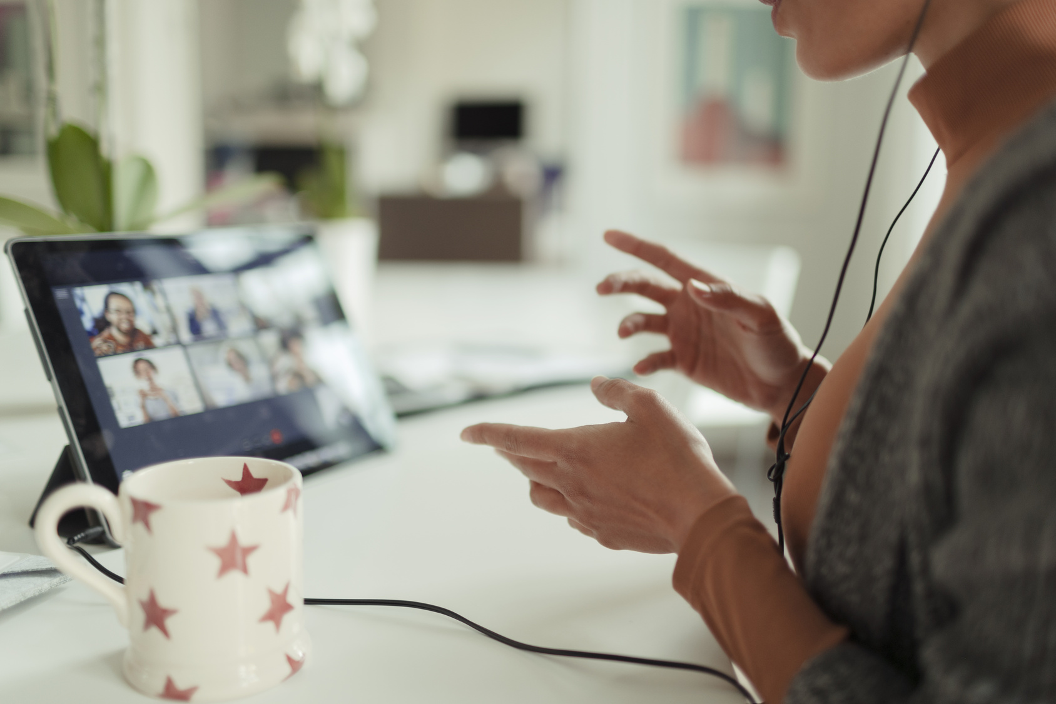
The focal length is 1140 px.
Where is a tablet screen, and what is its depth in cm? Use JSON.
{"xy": [216, 349], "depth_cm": 71.3}
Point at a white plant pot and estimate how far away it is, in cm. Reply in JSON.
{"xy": [351, 265], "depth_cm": 131.9}
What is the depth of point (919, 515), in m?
0.439
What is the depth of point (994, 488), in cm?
41.4
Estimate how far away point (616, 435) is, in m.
0.550
